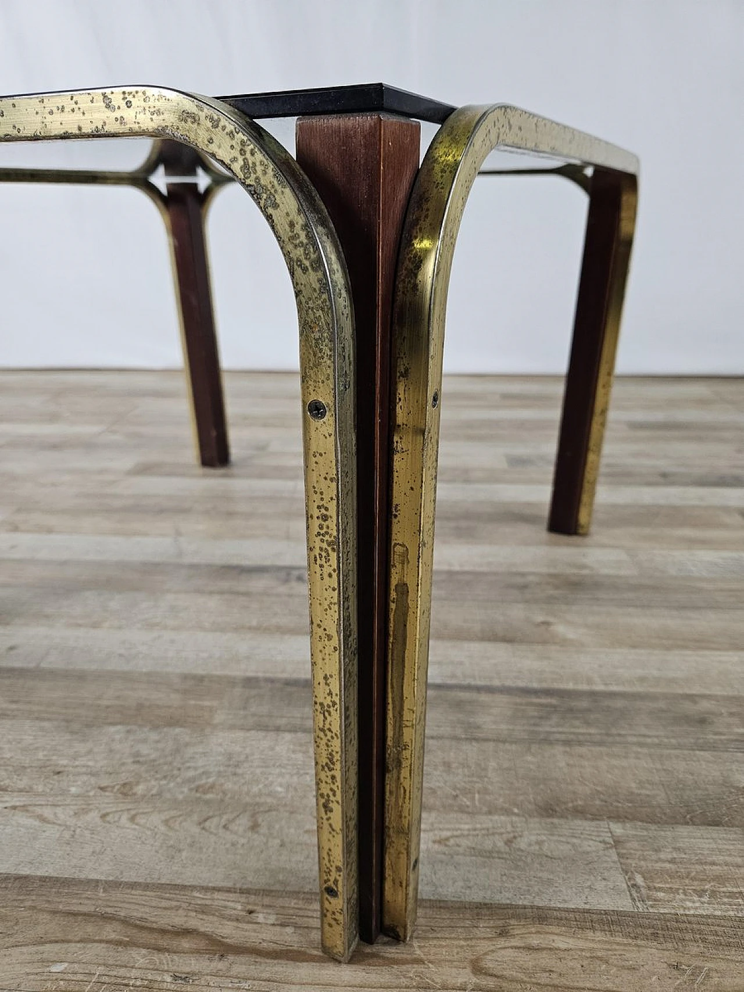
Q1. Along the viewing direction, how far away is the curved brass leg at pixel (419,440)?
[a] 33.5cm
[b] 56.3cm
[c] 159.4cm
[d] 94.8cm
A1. [b]

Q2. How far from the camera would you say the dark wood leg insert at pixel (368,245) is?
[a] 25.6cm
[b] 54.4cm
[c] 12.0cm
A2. [b]

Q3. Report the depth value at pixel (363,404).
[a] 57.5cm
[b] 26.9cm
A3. [a]

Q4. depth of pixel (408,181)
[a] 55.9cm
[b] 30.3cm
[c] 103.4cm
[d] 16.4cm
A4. [a]

